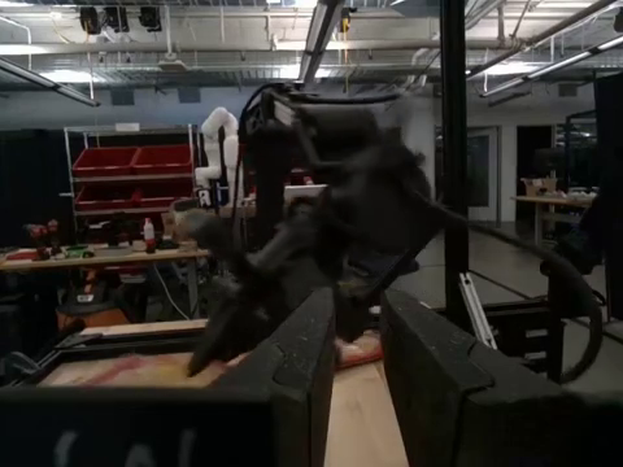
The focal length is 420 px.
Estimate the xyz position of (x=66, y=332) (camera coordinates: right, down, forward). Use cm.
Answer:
(-143.7, 58.4, 249.3)

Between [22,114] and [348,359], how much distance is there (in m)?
5.421

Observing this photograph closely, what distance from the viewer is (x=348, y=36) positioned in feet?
13.708

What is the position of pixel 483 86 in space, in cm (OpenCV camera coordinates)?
(194.8, -166.7, 468.5)

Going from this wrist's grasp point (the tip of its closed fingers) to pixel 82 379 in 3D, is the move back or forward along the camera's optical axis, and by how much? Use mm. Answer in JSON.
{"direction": "forward", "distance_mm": 549}

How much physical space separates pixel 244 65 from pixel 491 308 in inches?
175.64

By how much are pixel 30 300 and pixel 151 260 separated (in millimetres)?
723

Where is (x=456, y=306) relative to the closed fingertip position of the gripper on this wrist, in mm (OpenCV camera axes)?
(259, 118, 670)

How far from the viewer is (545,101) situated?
470.2 cm

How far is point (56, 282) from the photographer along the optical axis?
2.796 metres

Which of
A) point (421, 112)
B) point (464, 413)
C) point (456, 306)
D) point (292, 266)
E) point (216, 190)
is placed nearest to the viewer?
point (464, 413)

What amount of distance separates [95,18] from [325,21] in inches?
91.64

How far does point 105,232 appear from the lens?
3.174 m

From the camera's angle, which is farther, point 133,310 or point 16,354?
point 133,310

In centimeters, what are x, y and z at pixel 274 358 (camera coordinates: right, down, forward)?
(-0.6, 2.1, 7.0)

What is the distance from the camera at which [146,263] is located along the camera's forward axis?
2.773 meters

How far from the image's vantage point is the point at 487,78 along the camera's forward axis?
465.9 cm

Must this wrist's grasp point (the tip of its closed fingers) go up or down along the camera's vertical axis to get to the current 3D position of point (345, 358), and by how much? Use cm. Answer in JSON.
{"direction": "down", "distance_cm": 18.3}

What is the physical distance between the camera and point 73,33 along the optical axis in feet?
13.751

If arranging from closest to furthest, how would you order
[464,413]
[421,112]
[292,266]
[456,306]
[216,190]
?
[464,413] < [292,266] < [456,306] < [216,190] < [421,112]

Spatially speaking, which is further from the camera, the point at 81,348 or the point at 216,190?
the point at 216,190

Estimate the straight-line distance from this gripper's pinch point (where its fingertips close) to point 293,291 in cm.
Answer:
23.1

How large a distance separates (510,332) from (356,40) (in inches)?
158.35

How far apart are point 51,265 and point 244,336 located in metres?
2.723

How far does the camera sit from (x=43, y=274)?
2757mm

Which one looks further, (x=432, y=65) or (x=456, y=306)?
(x=432, y=65)

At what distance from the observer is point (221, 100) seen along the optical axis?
4988mm
